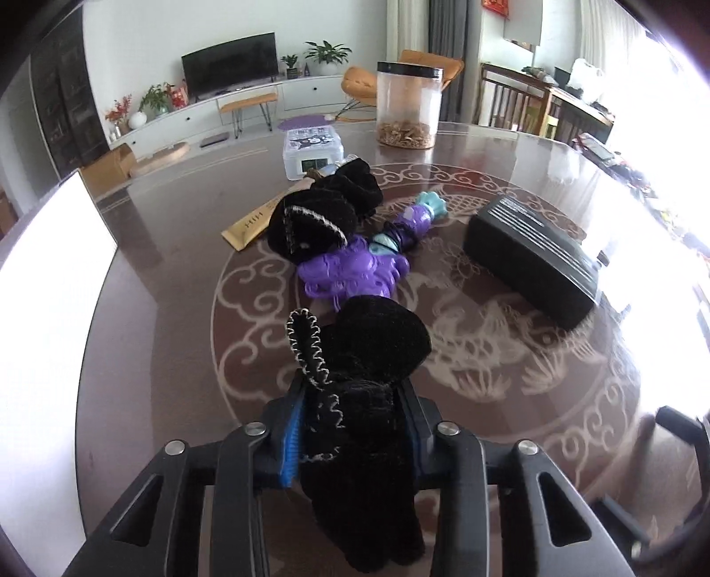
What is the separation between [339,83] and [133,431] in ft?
9.07

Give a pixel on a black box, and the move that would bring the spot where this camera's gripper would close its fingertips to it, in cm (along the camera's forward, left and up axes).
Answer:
(533, 253), offset (0.4, -11.1, 6.7)

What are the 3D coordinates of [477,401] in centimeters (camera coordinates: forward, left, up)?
(11.9, -6.4, -4.6)

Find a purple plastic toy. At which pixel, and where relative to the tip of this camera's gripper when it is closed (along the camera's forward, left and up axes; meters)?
(355, 266), offset (0.014, -0.004, 0.057)

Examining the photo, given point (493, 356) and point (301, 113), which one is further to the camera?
point (301, 113)

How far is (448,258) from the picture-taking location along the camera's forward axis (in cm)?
17.8

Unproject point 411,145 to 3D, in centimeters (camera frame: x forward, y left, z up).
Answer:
(30.0, -8.1, 20.8)

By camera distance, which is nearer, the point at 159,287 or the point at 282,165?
the point at 159,287

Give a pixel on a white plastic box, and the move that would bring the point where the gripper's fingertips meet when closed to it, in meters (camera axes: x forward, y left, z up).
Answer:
[311,151], offset (0.098, 0.035, 0.184)

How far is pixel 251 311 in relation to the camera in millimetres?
155

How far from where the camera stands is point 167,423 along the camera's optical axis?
0.11 meters

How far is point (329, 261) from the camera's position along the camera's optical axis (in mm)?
148

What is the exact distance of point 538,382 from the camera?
0.400 feet

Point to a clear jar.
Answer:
[408,107]

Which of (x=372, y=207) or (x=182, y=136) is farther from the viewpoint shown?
(x=182, y=136)

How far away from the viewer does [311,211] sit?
126mm

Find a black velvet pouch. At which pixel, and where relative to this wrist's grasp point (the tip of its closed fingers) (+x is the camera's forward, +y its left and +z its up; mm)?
[368, 355], offset (-26, -8, 16)

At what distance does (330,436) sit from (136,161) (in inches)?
118.49

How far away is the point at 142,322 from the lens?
0.15 m

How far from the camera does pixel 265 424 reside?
0.265 feet

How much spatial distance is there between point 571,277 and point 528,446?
0.375 feet

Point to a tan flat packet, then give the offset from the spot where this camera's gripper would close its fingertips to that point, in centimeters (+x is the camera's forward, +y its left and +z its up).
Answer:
[249, 224], offset (6.4, 7.6, 9.9)

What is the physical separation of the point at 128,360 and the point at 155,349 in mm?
24
